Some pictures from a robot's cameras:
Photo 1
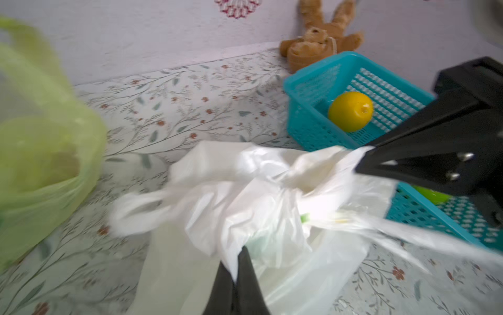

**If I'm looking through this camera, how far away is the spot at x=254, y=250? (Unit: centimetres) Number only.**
10.5

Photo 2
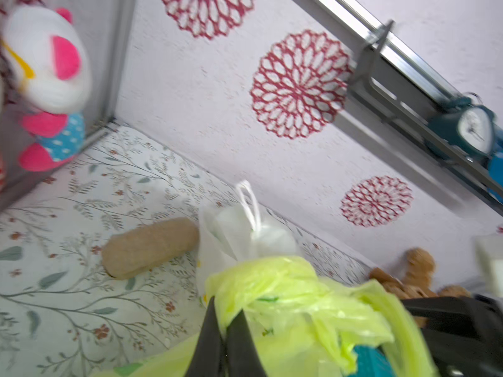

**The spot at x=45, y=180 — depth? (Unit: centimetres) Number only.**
30.4

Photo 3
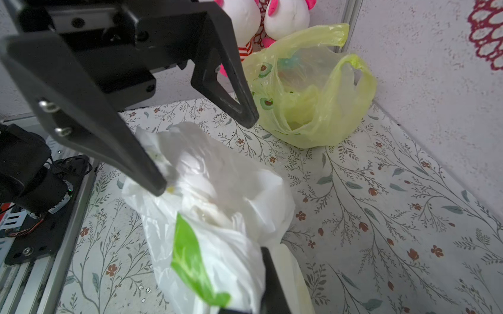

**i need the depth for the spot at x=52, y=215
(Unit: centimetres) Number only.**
36.3

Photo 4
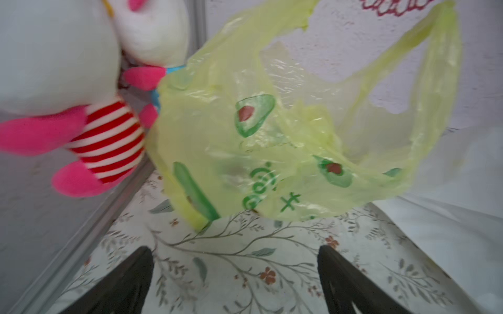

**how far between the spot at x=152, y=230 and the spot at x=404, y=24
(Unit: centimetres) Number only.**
54.0

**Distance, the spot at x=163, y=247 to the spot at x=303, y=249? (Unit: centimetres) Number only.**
15.8

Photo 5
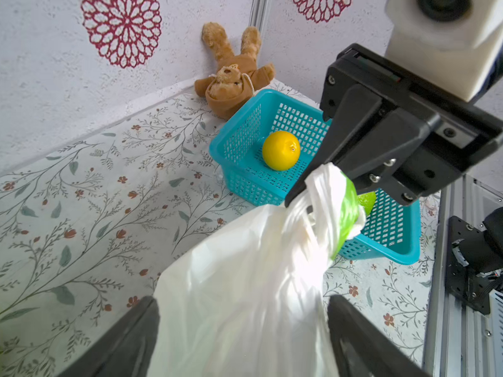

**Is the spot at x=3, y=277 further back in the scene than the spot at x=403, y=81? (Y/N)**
Y.

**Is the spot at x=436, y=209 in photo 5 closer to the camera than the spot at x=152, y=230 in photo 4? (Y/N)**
N.

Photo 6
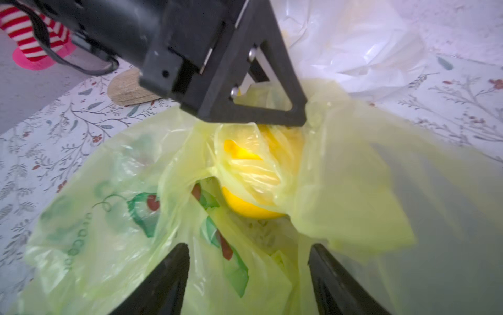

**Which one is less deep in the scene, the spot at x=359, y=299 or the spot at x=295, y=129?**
spot at x=359, y=299

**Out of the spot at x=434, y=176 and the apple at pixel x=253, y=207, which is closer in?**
apple at pixel x=253, y=207

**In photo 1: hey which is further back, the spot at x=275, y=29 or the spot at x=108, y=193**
spot at x=275, y=29

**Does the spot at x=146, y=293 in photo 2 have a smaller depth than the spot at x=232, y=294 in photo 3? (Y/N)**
N.

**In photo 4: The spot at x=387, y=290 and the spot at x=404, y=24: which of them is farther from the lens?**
spot at x=404, y=24

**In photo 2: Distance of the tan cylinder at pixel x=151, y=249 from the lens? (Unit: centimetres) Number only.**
30.4

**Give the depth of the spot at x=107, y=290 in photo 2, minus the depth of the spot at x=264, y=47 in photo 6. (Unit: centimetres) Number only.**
17.0

